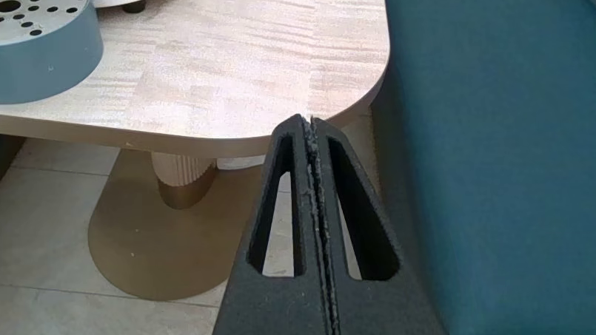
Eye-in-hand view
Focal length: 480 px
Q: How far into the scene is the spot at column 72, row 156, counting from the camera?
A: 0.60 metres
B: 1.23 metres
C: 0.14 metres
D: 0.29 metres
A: B
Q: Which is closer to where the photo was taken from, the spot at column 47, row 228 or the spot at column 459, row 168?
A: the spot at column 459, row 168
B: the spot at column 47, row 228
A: A
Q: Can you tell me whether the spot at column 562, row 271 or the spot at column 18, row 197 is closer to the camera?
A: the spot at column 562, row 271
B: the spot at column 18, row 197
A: A
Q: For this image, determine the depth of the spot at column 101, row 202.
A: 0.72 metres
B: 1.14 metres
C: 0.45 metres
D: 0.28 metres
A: B
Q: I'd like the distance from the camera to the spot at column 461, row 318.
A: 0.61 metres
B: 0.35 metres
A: A
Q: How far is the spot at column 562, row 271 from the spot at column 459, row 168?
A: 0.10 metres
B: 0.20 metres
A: B
